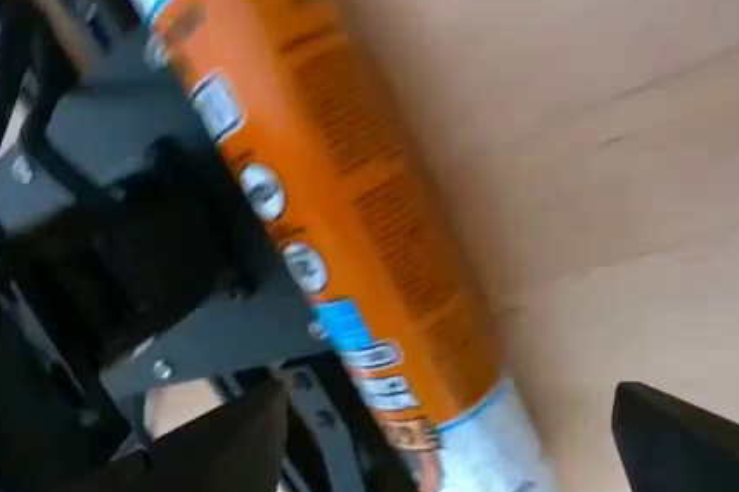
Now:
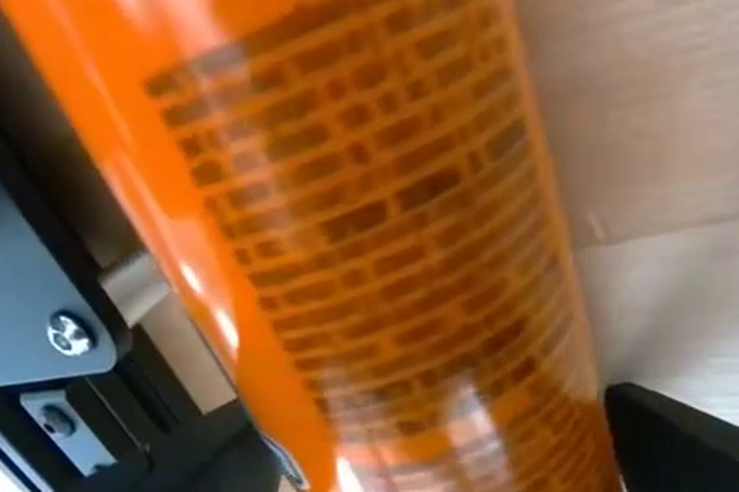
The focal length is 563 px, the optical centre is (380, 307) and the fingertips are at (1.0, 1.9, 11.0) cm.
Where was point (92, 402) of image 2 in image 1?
[328, 369]
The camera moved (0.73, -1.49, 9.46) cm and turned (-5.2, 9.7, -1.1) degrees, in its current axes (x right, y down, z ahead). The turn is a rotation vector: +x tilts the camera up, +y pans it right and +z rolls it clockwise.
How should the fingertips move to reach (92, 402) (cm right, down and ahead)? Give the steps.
Same point in image 1: (328, 369)
Lens distortion: small
Corrected for the turn = (328, 369) rotated by (5.2, -9.7, 1.1) degrees = (229, 317)
Shift in x = 229 − 92 = 137 px
Pixels from centre = 229 − 380 = -151 px
Depth = (focal length × move right − pixels from centre × move ahead) ÷ shift = (563 × 0.73 − (-151) × 9.46) ÷ 137 = (410.99 − (-1428.46)) ÷ 137 = 1839.45 ÷ 137 = 13.4 cm
Right of the camera = (x − centre x) × depth ÷ focal length = (92 − 380) × 13.4 ÷ 563 = -6.9 cm
Down from the camera = (y − centre y) × depth ÷ focal length = (402 − 307) × 13.4 ÷ 563 = 2.3 cm
From the fingertips = (right, down, depth) − fingertips = (-6.9, 2.3, 13.4) − (1.0, 1.9, 11.0) = (-7.9, 0.4, 2.4) cm
Between the fingers? no
